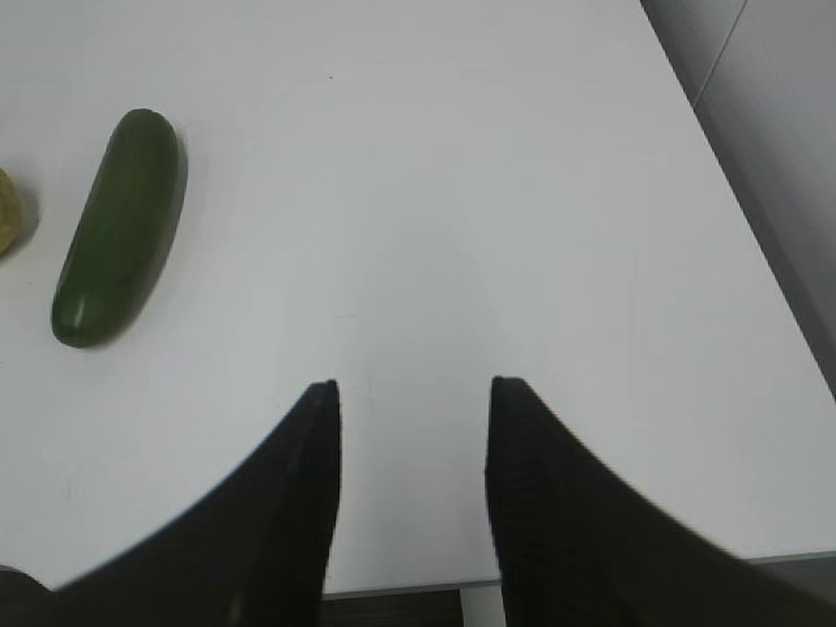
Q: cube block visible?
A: no
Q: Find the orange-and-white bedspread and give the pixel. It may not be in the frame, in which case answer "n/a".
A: n/a
